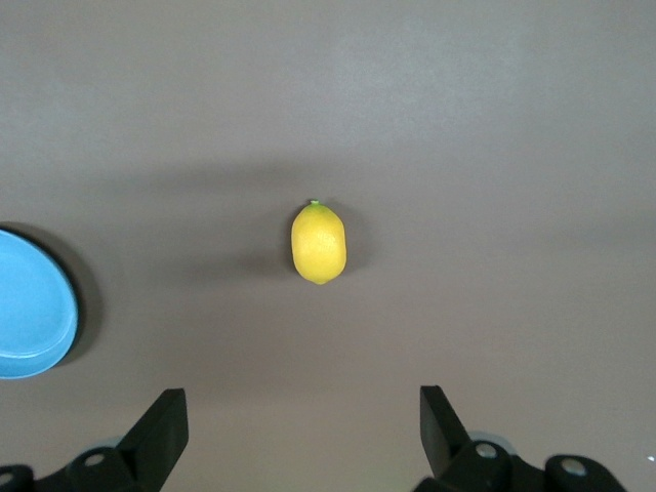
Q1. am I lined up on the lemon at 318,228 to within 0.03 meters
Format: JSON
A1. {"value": false}

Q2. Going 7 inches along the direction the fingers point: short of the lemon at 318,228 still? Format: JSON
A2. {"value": true}

